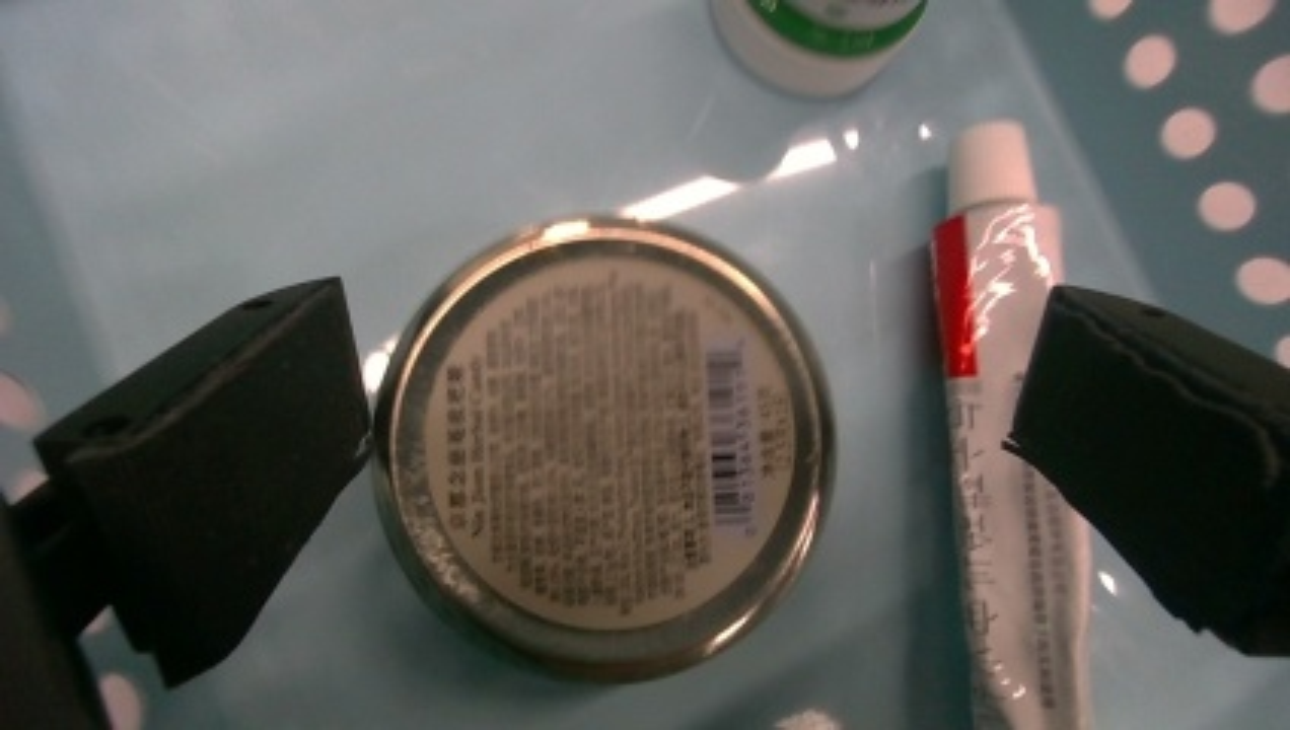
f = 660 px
(1) Which half of the picture would contain the white tube, right or left, after a flip that keeps the left and right edges where they are?
Solution: right
(2) For the slowest grab of the white tube, should the gripper parked at the right or left edge of the picture be used?
Solution: left
